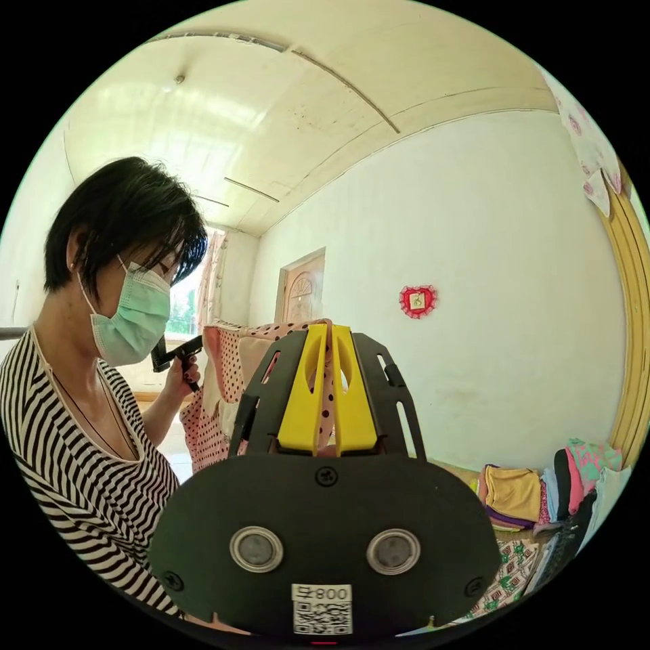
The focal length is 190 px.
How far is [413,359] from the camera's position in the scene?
104.7cm

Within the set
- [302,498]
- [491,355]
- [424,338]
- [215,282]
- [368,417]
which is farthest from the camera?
[215,282]

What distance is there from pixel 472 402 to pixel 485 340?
32.1 cm

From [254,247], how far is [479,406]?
3.735m

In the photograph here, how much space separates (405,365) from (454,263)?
67.0 centimetres

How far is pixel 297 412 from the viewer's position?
0.222 ft

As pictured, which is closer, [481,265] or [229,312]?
[481,265]

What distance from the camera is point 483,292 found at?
2.494 ft

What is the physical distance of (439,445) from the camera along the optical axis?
847 millimetres

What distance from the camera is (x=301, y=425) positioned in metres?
0.064

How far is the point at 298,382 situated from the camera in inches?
3.12

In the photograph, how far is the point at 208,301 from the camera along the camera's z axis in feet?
8.916

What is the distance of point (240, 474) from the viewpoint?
0.138 feet

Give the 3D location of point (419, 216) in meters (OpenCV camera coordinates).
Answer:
(0.637, -0.759, 1.053)

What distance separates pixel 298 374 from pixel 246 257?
11.702ft

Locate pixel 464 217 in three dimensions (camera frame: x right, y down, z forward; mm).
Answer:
(824, -657, 819)

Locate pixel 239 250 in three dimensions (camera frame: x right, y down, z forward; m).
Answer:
(-1.505, -1.386, 2.995)

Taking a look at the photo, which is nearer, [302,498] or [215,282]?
[302,498]

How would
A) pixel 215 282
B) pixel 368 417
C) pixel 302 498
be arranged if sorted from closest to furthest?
pixel 302 498 < pixel 368 417 < pixel 215 282

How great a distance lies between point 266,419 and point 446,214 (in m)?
1.367

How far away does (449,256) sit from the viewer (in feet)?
2.977

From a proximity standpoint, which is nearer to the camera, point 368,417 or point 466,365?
point 368,417

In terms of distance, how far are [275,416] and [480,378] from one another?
1.063 m
